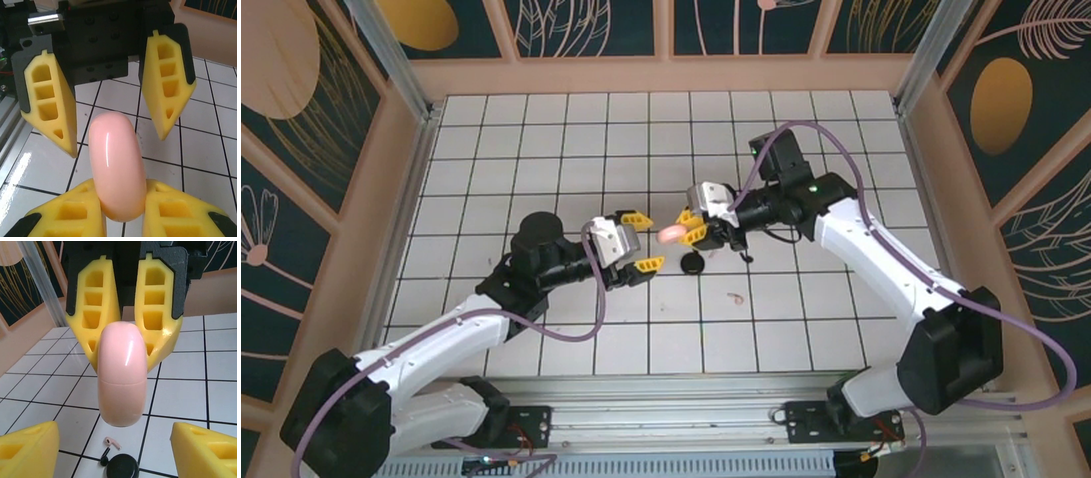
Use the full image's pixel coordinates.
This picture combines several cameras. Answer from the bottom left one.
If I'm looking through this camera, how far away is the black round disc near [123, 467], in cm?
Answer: 29.0 cm
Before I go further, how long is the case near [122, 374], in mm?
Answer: 49 mm
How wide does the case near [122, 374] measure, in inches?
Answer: 0.8 in
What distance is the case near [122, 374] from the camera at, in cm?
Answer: 7.9 cm
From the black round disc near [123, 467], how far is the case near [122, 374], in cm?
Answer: 26.2 cm
